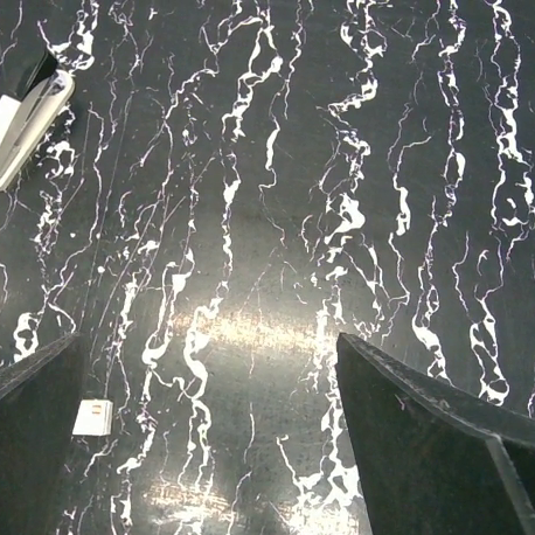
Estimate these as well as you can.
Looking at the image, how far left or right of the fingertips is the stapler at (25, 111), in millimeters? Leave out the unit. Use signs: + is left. +194
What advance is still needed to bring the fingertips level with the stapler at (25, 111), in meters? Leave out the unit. 0.357
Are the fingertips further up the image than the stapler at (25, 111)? no
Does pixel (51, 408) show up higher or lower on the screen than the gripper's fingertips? lower
